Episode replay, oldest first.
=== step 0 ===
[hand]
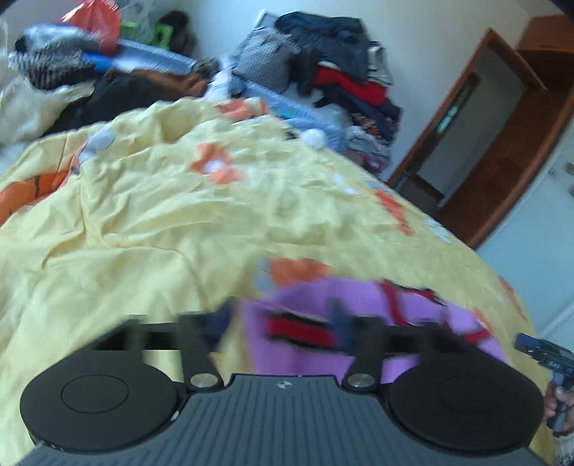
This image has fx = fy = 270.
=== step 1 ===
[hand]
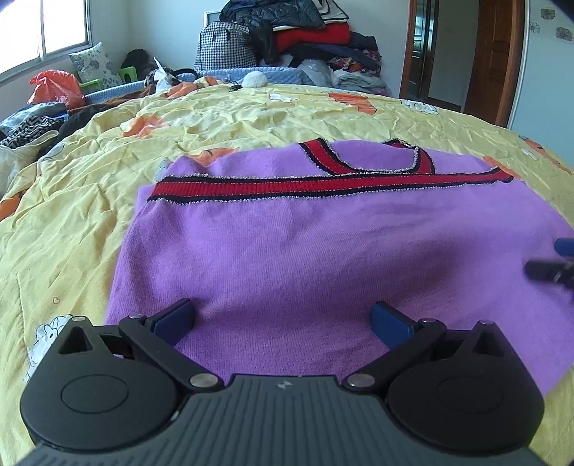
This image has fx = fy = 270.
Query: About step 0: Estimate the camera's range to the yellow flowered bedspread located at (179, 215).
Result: 25.2 cm
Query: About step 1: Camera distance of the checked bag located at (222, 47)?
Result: 135.5 cm
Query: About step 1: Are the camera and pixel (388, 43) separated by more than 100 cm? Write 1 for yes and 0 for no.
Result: 1
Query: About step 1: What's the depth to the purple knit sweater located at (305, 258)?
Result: 16.9 cm
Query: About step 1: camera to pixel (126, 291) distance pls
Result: 14.5 cm
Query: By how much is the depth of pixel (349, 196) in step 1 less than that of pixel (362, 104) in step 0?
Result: 144.1 cm
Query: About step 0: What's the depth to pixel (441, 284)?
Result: 44.4 cm
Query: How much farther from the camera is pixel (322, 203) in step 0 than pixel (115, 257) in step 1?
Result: 24.1 cm
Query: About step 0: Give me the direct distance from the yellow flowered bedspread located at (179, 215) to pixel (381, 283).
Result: 25.6 cm
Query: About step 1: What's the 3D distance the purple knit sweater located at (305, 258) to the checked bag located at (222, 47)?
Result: 177.4 cm
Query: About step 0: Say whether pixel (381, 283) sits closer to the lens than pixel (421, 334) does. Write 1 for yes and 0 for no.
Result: 0
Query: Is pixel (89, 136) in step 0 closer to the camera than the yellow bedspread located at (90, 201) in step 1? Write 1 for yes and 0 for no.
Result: 0
